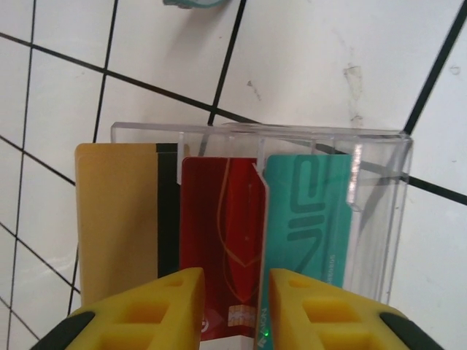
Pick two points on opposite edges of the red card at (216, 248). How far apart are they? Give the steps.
Actual span ≈ 3.4 cm
Opposite edges: (180, 248), (262, 249)
Apparent span = √((262 - 180)² + (249 - 248)²) = 82 px
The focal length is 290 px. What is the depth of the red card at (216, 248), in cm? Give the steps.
Depth = focal length × actual span / apparent span = 290 × 3.4 / 82 = 12.0 cm
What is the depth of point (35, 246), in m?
0.29
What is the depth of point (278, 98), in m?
0.15
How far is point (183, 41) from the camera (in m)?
0.18
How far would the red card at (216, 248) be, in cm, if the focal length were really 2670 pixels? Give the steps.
Depth = focal length × actual span / apparent span = 2670 × 3.4 / 82 = 110.7 cm
